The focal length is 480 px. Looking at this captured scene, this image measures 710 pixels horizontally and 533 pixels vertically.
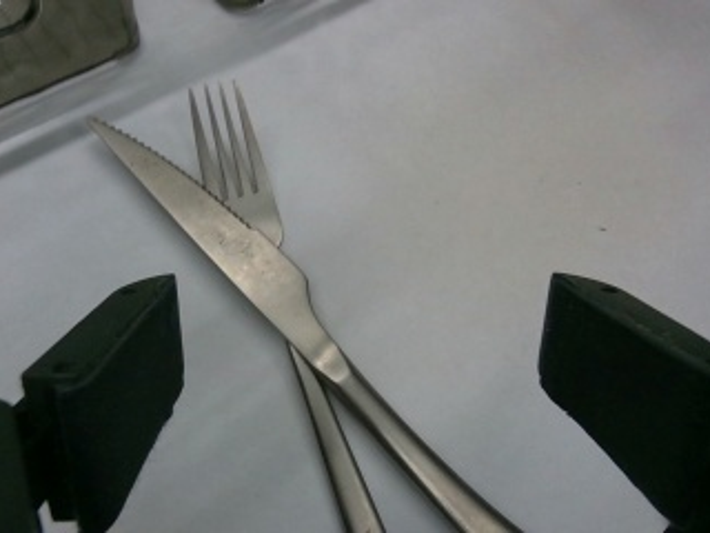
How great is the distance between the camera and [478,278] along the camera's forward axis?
7.58 inches

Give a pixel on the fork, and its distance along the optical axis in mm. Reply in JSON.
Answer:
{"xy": [236, 167], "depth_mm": 182}

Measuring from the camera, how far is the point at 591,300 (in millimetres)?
84

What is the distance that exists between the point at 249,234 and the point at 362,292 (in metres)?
0.05

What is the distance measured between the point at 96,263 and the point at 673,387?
0.16 meters

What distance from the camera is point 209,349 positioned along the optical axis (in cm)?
15.9

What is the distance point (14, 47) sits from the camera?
149mm

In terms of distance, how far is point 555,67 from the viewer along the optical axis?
24.1 centimetres

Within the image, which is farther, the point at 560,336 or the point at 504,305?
the point at 504,305

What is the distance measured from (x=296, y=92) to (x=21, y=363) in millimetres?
142

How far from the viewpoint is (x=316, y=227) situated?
0.18 meters

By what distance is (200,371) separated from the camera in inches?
6.14

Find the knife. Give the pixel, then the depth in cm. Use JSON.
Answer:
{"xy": [242, 249], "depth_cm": 16.8}

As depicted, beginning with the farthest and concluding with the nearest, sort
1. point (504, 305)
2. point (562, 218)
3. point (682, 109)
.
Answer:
point (682, 109) > point (562, 218) > point (504, 305)

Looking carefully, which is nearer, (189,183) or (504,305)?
(189,183)

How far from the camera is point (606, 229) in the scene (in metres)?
0.21

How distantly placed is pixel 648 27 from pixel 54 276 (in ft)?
1.02

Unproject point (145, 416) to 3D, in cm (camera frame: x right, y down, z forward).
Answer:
(-3.4, 2.5, 7.7)

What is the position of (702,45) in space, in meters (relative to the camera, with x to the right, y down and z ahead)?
(0.188, -0.120, 0.273)
